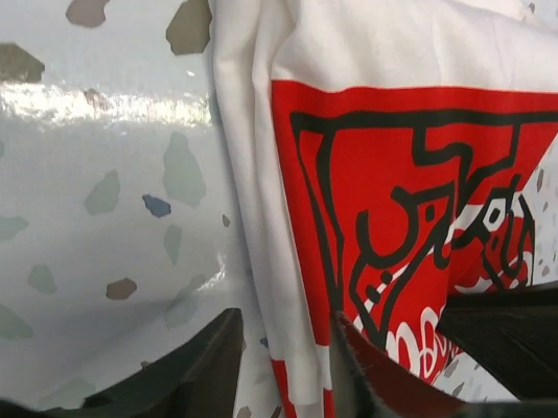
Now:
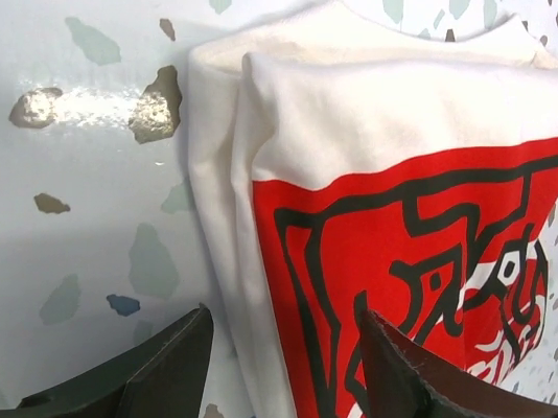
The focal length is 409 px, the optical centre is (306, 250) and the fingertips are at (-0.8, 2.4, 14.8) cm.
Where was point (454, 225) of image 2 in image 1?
[449, 161]
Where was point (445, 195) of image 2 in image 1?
[443, 131]
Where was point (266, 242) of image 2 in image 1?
[283, 143]
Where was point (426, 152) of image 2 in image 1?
[430, 82]
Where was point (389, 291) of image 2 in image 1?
[389, 214]
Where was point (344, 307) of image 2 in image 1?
[347, 222]
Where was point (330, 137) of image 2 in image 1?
[345, 42]
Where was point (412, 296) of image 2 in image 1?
[409, 224]
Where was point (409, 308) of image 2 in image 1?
[406, 235]
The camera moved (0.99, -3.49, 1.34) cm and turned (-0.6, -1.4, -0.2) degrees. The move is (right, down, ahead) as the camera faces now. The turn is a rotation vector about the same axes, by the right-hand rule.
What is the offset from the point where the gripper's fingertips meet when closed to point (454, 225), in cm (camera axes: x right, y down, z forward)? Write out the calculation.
In image 1: (449, 161)
Lens distortion: small
Without the rotation = (449, 161) rotated by (0.6, 1.4, 0.2) degrees = (461, 156)
Parallax in y = 156 - 225 = -69 px
Pixels from centre = 156 - 250 = -94 px
Depth = (focal length * move down - pixels from centre * move ahead) / parallax = (409 * (-3.49) - (-94) * 1.34) / (-69) = (-1427.41 - (-125.96)) / (-69) = -1301.45 / (-69) = 18.9 cm
Right of the camera = (x - centre x) * depth / focal length = (454 - 306) * 18.9 / 409 = 6.8 cm
Down from the camera = (y - centre y) * depth / focal length = (225 - 250) * 18.9 / 409 = -1.2 cm
Offset = (right, down, depth) - fingertips = (6.8, -1.2, 18.9) - (-0.8, 2.4, 14.8) = (7.6, -3.6, 4.1) cm
Is that point where the fingertips would close? no
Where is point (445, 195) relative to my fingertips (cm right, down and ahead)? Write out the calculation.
In image 1: (443, 131)
Lens distortion: small
Without the rotation = (443, 131) rotated by (0.6, 1.4, 0.2) degrees = (455, 126)
Parallax in y = 126 - 195 = -69 px
Pixels from centre = 126 - 250 = -124 px
Depth = (focal length * move down - pixels from centre * move ahead) / parallax = (409 * (-3.49) - (-124) * 1.34) / (-69) = (-1427.41 - (-166.16)) / (-69) = -1261.25 / (-69) = 18.3 cm
Right of the camera = (x - centre x) * depth / focal length = (445 - 306) * 18.3 / 409 = 6.2 cm
Down from the camera = (y - centre y) * depth / focal length = (195 - 250) * 18.3 / 409 = -2.5 cm
Offset = (right, down, depth) - fingertips = (6.2, -2.5, 18.3) - (-0.8, 2.4, 14.8) = (7.0, -4.9, 3.5) cm
Is that point where the fingertips would close? no
